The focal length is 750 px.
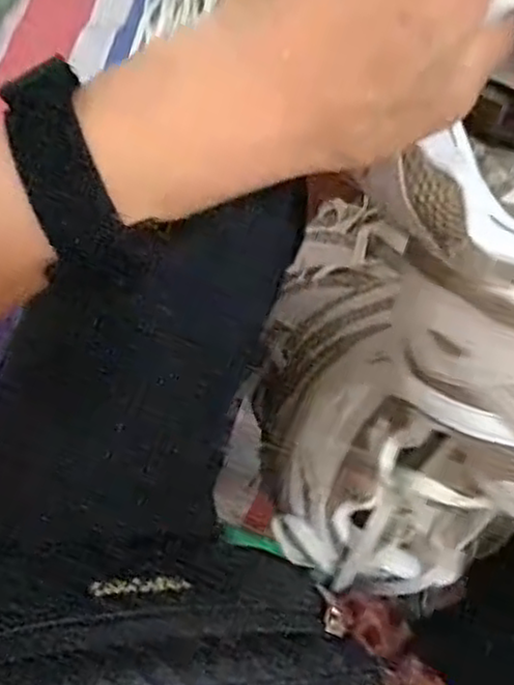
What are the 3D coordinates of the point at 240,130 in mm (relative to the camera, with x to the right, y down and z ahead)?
(-5, -62, 220)

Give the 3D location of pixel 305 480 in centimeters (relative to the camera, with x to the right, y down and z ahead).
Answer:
(2.5, 7.2, 38.4)

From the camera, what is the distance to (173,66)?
0.700 feet

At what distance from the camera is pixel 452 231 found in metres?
0.264

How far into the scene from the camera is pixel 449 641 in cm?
40.3

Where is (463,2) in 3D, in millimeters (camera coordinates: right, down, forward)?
(60, -98, 217)

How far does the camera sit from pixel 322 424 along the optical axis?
0.385 meters

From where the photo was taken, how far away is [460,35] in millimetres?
222

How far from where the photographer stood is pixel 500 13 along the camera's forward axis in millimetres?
228

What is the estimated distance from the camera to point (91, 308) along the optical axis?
31.9 centimetres

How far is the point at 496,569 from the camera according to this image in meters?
0.405

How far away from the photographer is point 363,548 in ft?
1.223
